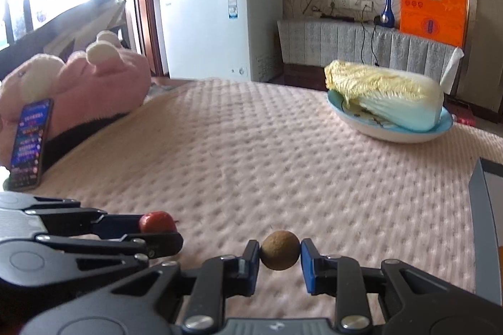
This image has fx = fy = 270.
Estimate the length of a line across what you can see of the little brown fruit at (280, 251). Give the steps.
Actual size ≈ 2.2 cm
Opposite edges: (280, 230), (280, 270)
Size in the image = 270 − 230 = 40 px
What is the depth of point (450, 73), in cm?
126.3
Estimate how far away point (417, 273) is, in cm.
7.6
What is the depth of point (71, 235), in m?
0.15
